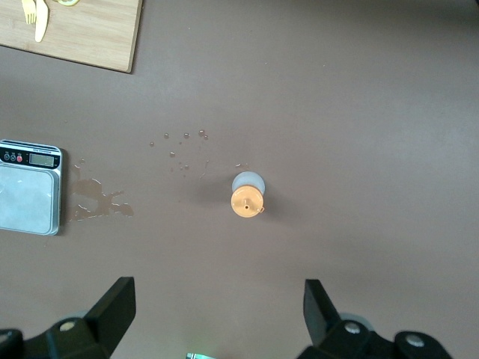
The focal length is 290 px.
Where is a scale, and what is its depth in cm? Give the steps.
Location: (31, 166)
Opposite edges: (31, 143), (31, 232)
Span in the image = 232 − 143 = 89 px
Actual span ≈ 19.9 cm
Distance from the camera = focal length × actual span / span in the image = 290 × 19.9 / 89 = 64.8 cm
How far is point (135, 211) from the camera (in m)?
0.66
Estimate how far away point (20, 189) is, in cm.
62.6
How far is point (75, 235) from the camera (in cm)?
67.3
